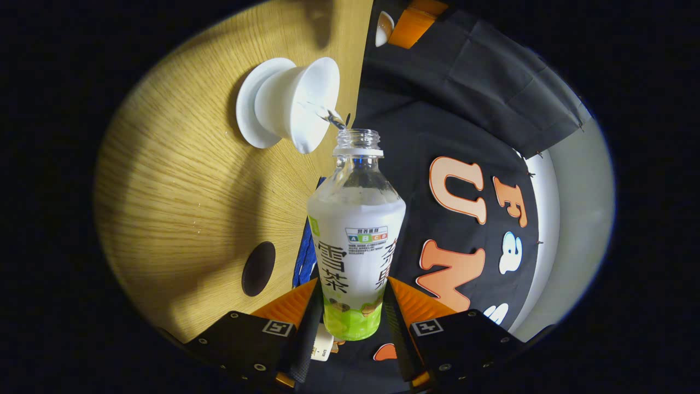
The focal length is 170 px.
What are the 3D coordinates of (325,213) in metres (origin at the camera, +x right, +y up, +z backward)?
(-0.012, -0.002, -0.082)

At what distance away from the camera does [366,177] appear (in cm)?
8.8

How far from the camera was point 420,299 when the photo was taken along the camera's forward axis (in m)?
0.09

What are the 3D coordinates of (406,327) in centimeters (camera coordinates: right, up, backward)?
(3.1, -7.5, -6.4)

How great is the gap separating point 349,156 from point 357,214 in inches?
1.50

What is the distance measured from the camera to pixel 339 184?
8.7cm

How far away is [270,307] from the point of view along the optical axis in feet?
0.26

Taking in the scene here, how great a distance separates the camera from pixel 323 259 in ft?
0.32

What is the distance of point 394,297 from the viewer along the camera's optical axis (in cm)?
10.1

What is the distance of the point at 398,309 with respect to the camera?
0.277 feet

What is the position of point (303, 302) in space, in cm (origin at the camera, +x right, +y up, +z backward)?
(-3.3, -7.2, -9.3)

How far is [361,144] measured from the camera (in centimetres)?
8.6

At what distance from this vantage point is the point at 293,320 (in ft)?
0.23
